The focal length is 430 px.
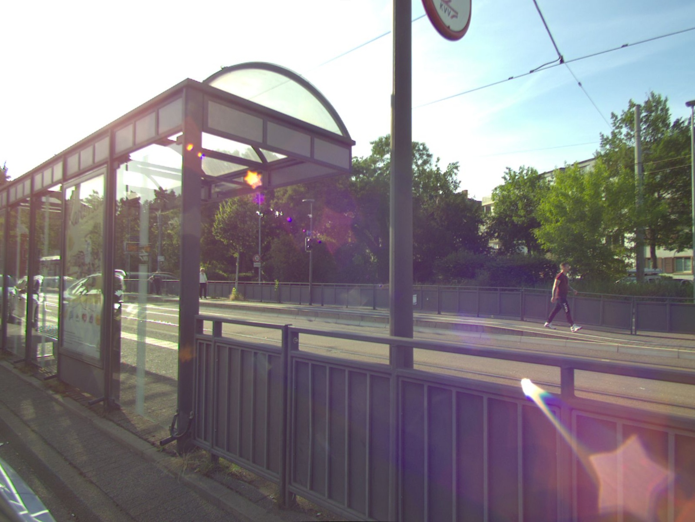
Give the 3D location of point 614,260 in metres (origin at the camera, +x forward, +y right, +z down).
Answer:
(23.47, 14.48, -0.01)

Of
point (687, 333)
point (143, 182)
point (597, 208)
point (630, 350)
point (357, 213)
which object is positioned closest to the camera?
point (143, 182)

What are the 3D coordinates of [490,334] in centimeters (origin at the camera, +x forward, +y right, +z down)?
(1082, 356, 179)

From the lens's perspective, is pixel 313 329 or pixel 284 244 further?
pixel 284 244

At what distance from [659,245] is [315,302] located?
32.8 meters

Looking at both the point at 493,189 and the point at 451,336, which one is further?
the point at 493,189

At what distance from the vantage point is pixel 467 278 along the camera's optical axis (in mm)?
26699

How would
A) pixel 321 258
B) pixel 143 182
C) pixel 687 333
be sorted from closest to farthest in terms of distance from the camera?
pixel 143 182 < pixel 687 333 < pixel 321 258

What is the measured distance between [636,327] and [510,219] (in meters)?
20.7

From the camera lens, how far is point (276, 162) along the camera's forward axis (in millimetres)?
5156

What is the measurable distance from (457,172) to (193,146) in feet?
139

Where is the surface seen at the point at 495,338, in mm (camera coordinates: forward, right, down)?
(10672, 3654, 1840)

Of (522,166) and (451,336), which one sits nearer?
(451,336)

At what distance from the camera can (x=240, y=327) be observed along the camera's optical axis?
528 inches

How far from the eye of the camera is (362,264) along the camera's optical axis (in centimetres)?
3124

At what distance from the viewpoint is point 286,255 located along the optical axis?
31988 mm

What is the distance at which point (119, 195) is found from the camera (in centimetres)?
399

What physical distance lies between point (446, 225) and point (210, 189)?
93.2ft

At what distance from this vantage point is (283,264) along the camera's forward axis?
1249 inches

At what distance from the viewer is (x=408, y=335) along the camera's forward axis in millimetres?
11655

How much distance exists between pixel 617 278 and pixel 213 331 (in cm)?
1966

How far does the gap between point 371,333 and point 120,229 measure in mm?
8835

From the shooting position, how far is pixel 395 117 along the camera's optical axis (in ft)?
6.30
